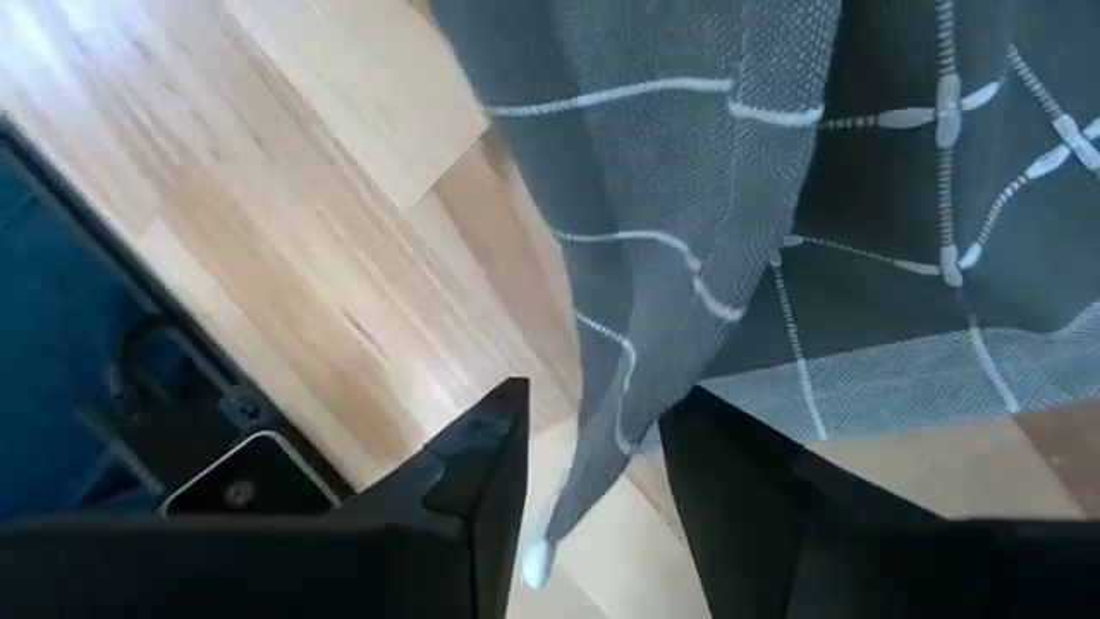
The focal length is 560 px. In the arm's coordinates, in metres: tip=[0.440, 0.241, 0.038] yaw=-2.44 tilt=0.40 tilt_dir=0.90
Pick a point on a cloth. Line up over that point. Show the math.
Cloth: pixel (788, 274)
Going straight down, the gripper lands at: (634, 353)
Gap right in the picture ≈ 0.029 m
Gap up in the picture ≈ 0.022 m
Picture right, in the arm's axes = (cos(yaw), sin(yaw)) = (cos(-2.44), sin(-2.44)) = (-0.764, -0.645)
Picture up, in the arm's axes = (-sin(yaw), cos(yaw)) = (0.645, -0.764)
Move = gap right × picture right + gap up × picture up = 0.029 × (-0.764, -0.645) + 0.022 × (0.645, -0.764) = (-0.008, -0.036) m
Target = tip + move = (0.440, 0.241) + (-0.008, -0.036) = (0.432, 0.205) m
Length of the move = √((-0.008)² + (-0.036)²) = 0.037 m
Lined up before the move (within 0.02 m)? 0.037 ≥ 0.02, so no
